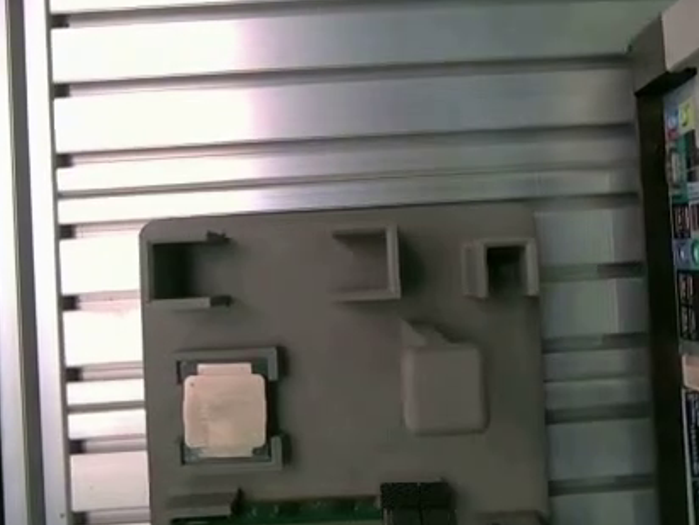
How far from the camera would you say pixel [219, 321] is? Measure in cm. No need to be exact. Don't use digits.
Answer: Thirty-seven centimetres.
How far is pixel [565, 519] to pixel [421, 381]? Measure in cm. No need to be exact. Don't use digits.
Answer: Twenty centimetres.
What's the depth to pixel [421, 381]? Measure in cm. No need to be exact. Don't use digits.
Answer: Twenty-three centimetres.
Range to pixel [565, 279]? Measure in cm. No need to be exact. Don't use digits.
Answer: Thirty-seven centimetres.
Straight-line distance, pixel [126, 162] to pixel [447, 308]? Measure in cm. No need to be exact. Don't use digits.
Answer: Twenty centimetres.
If you measured straight from pixel [565, 279] to pixel [689, 138] with a ruler, what would you get? Measure in cm. No need to be exact. Don't use digits.
Answer: Ten centimetres.
Less than 30 centimetres between the lens and pixel [126, 162]?
Answer: No.
